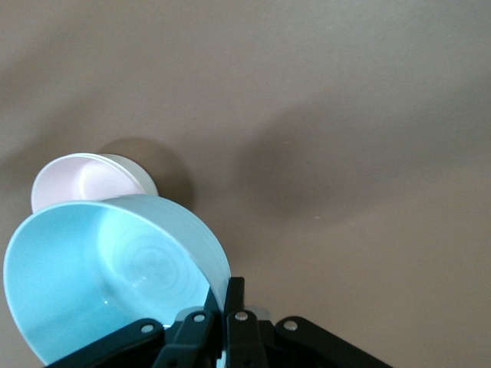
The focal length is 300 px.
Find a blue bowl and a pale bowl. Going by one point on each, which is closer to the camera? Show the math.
Blue bowl: pixel (115, 276), depth ≈ 18.9 cm
Pale bowl: pixel (84, 180), depth ≈ 30.9 cm
Compare the depths: 18.9 < 30.9
Answer: blue bowl
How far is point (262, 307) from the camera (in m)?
0.35
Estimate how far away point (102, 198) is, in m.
0.31
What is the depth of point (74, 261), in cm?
17.2
